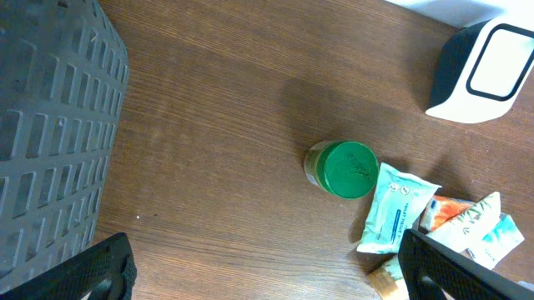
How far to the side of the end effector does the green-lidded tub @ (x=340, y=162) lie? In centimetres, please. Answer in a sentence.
The left/right gap between the gripper fingers and the green-lidded tub @ (x=340, y=162) measures 7.9 cm to the right.
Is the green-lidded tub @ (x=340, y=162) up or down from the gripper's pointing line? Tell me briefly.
Shift down.
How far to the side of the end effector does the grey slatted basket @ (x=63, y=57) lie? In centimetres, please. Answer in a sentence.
The left/right gap between the gripper fingers and the grey slatted basket @ (x=63, y=57) measures 13.5 cm to the left.
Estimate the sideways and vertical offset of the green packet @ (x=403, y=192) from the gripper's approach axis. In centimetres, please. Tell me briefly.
You'd move 18.9 cm to the right and 14.7 cm down.
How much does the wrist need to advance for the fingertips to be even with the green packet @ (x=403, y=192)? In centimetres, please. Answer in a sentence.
The remaining forward travel before the fingers are even with the green packet @ (x=403, y=192) is 24.2 cm.
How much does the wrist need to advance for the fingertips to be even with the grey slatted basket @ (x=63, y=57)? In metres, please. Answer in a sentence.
Looking down the gripper's axis, the fingertips are behind the grey slatted basket @ (x=63, y=57) by 0.116 m.
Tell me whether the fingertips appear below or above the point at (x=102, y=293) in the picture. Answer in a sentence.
The fingertips appear above the point at (x=102, y=293) in the picture.
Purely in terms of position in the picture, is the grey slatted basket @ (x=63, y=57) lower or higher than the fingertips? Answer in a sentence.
In the picture, the grey slatted basket @ (x=63, y=57) appears higher than the fingertips.
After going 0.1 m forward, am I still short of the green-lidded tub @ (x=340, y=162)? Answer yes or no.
yes
